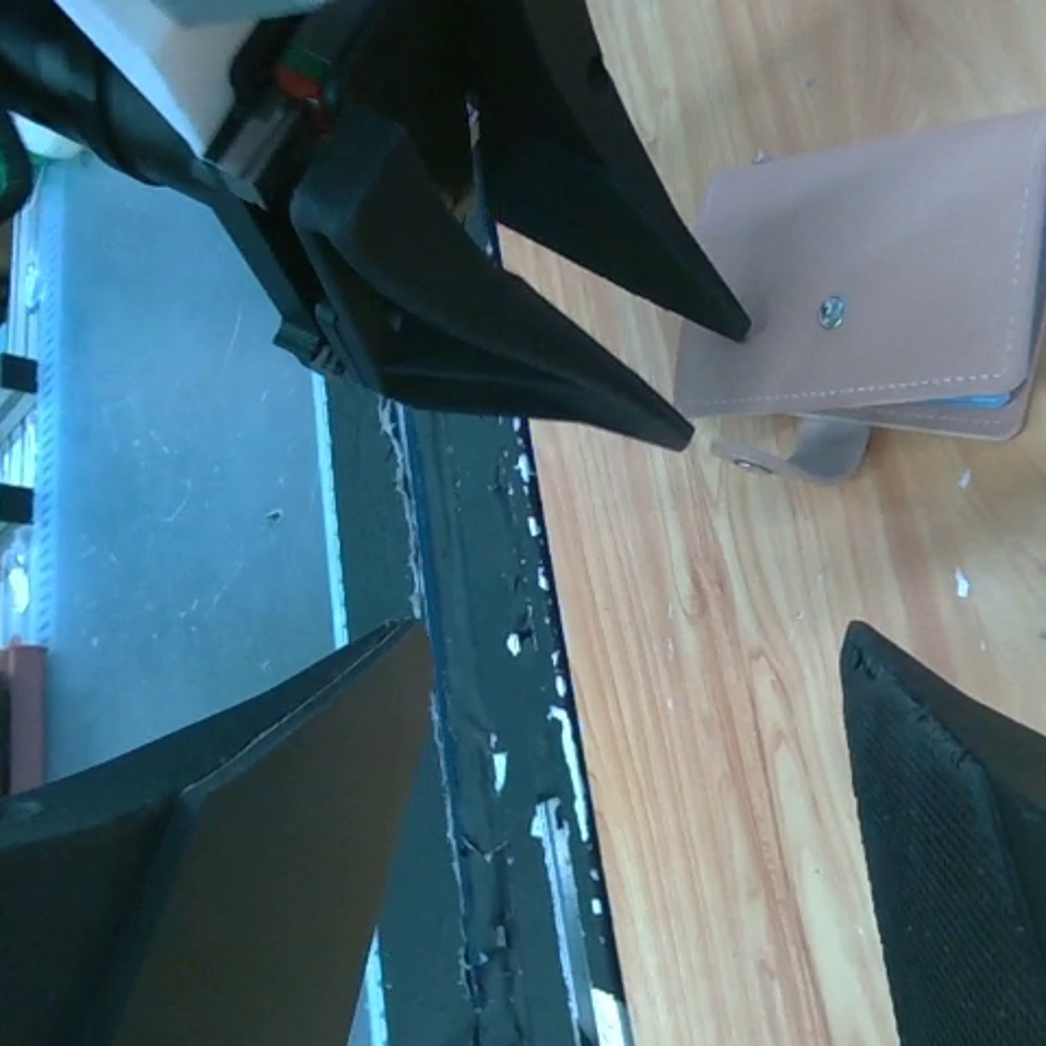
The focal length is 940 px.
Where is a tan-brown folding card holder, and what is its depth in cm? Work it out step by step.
Position in the image: (879, 240)
Opposite edges: (852, 147), (906, 427)
Span in the image = sqrt((906 - 852)^2 + (427 - 147)^2) = 285 px
True span: about 7.5 cm
Distance = focal length * true span / span in the image = 940 * 7.5 / 285 = 24.7 cm
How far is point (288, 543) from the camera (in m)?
0.439
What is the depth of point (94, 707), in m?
0.561
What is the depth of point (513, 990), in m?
0.310
